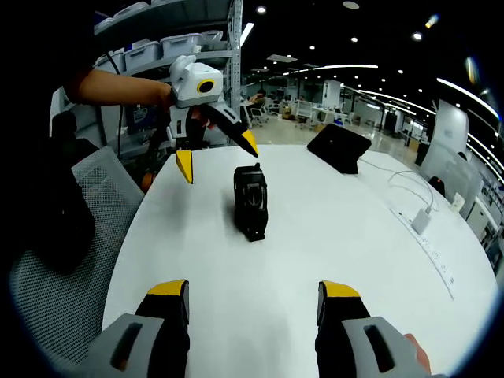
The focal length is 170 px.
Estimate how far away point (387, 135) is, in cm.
365.1
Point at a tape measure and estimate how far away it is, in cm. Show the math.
Position in the image: (252, 198)
Opposite edges: (249, 166), (252, 241)
Size in pixels = √((252 - 249)² + (241 - 166)²) = 75 px
Actual size ≈ 11.2 cm
Distance from the camera = focal length · actual size / size in pixels = 170 · 11.2 / 75 = 25.4 cm
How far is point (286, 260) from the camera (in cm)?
22.0
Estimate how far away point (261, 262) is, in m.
0.22
